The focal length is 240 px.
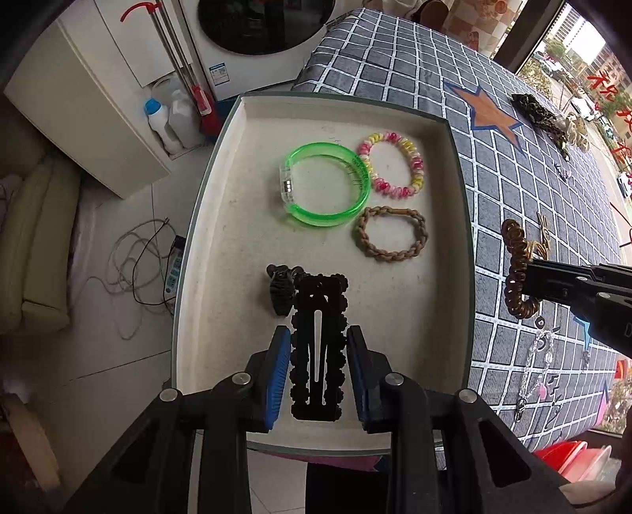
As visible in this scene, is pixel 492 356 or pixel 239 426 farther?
pixel 492 356

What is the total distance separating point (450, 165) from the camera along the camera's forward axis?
0.621 ft

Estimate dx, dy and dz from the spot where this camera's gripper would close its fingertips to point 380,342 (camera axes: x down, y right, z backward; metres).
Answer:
(0.021, 0.048, -0.048)

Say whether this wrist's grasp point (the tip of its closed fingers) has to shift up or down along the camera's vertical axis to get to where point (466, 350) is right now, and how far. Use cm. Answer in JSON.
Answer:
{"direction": "down", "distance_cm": 2.6}

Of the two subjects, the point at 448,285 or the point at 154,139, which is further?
the point at 154,139

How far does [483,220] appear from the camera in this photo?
0.679 ft

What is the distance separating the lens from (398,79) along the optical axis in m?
0.246

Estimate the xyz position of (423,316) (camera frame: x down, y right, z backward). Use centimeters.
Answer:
(3.8, 8.5, -18.3)

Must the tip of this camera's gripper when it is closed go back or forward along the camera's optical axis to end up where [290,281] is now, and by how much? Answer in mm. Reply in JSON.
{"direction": "forward", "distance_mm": 49}

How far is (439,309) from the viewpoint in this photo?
0.604 feet

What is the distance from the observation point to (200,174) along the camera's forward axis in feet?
2.724

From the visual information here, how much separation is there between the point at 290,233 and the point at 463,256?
14.1cm

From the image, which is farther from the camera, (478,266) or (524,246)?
(478,266)

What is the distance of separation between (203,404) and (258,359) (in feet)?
0.104

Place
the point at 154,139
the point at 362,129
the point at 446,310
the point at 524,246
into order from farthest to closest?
the point at 154,139, the point at 362,129, the point at 446,310, the point at 524,246

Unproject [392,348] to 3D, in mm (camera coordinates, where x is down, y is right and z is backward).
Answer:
(61, 58, -178)

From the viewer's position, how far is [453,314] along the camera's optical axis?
17.3 cm

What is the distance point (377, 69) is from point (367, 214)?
0.806 ft

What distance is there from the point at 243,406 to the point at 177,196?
96.9 centimetres

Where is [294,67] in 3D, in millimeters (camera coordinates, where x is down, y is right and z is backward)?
(-910, -109, -816)

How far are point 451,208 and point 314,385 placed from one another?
18.2 cm

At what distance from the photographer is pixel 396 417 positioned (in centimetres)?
6.2

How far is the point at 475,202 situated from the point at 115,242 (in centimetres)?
116.8

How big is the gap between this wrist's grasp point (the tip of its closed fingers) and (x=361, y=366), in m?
0.045

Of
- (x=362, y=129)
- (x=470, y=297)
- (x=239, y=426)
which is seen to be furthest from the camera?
(x=362, y=129)

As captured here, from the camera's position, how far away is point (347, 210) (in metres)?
0.184

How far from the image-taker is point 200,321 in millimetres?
177
